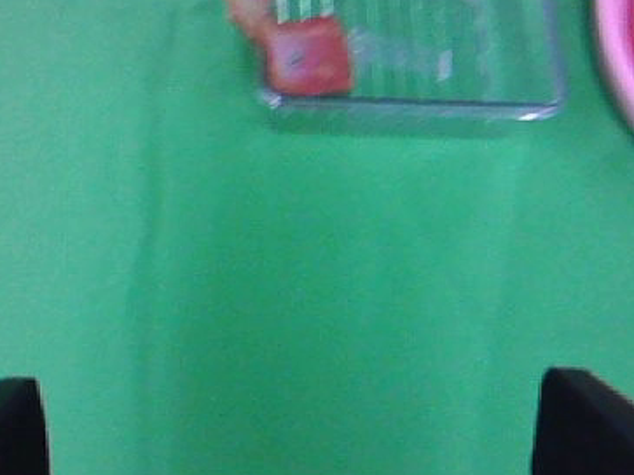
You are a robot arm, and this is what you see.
> Can you tell how far the spot at (481, 84) is from the camera (millimeters)? Number only.
423
> Estimate the distance between the camera and the spot at (137, 140). (Unit: millimeters) Number only.
391
> Find the depth of the spot at (287, 313). (Unit: millimeters) Number only.
382
> Work out how far the spot at (343, 178) is from the spot at (481, 84). (Unit: millimeters) Number only.
86
> How far is the spot at (343, 178) from where the picture was taken (millimeters)? Number only.
401
